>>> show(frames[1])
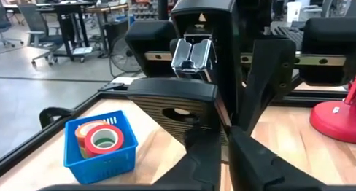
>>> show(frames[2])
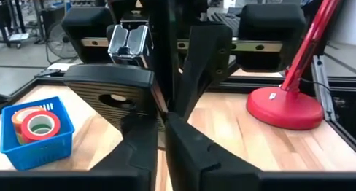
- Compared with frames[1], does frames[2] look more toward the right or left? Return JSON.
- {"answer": "right"}
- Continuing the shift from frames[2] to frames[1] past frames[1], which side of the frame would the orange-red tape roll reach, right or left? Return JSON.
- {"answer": "right"}
